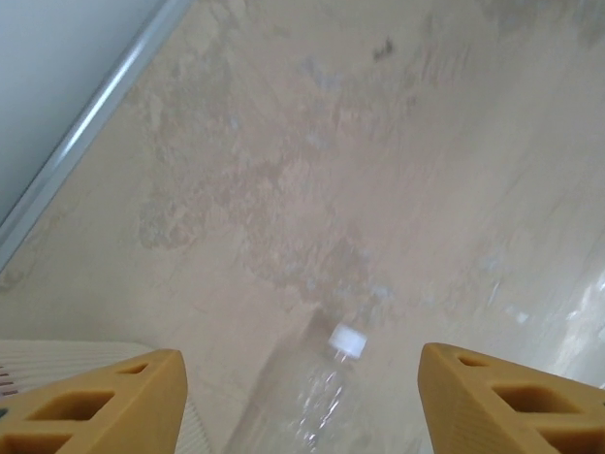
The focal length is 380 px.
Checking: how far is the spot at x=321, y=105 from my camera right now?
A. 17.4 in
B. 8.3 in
A
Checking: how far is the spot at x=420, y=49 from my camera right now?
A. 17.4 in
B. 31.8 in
A
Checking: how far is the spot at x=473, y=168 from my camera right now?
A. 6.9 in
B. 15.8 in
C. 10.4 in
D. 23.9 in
B
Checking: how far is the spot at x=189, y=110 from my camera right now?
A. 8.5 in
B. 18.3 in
B
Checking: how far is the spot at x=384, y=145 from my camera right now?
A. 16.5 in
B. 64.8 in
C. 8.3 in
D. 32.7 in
A
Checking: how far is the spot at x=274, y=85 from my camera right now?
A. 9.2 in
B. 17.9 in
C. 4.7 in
B
